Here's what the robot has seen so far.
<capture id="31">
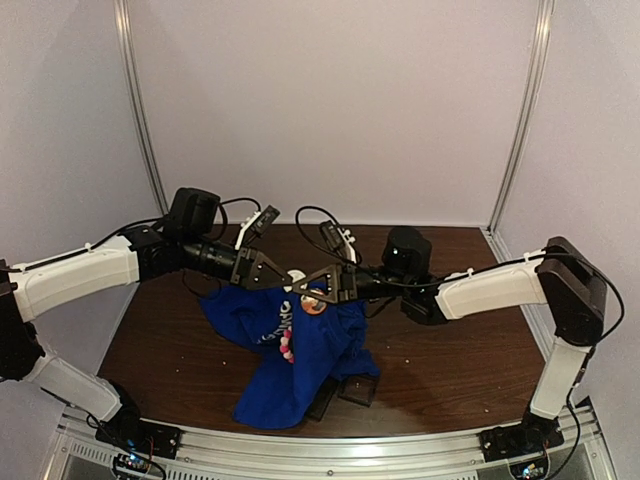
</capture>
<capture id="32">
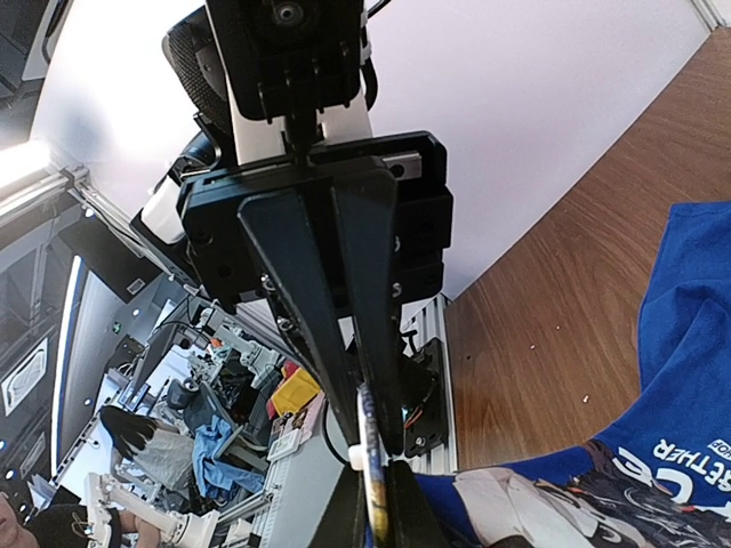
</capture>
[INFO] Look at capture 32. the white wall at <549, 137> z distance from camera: 20.3 in.
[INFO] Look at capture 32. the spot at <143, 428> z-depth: 91.4 in.
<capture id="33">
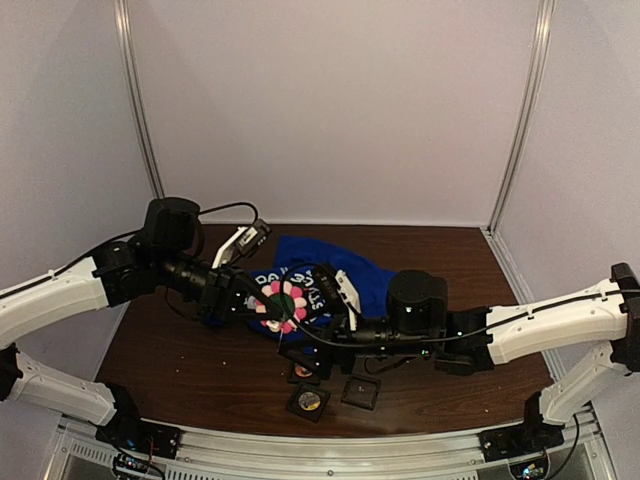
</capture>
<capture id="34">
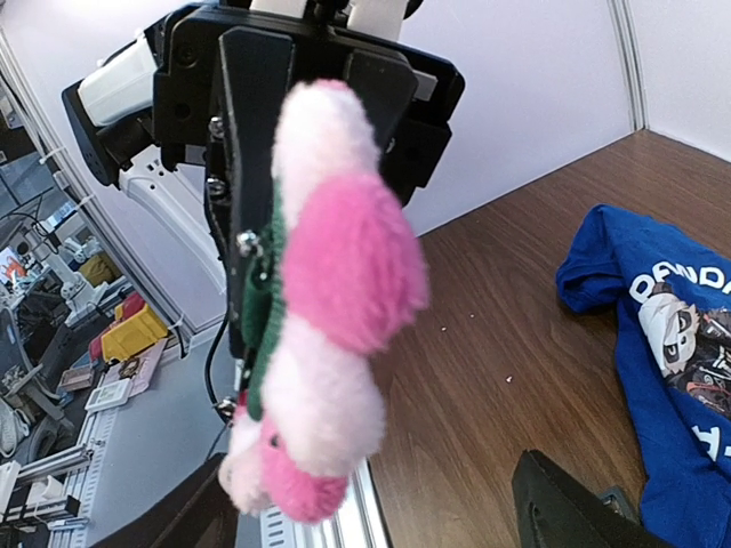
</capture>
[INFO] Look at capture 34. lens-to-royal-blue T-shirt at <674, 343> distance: 10.6 in.
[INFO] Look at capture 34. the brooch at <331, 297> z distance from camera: 1.4 in.
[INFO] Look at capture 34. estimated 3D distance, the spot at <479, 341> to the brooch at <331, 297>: 16.1 in.
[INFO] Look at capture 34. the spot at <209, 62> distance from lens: 3.6 in.
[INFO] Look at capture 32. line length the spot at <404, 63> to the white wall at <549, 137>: 9.5 in.
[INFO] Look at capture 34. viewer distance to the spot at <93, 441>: 21.1 in.
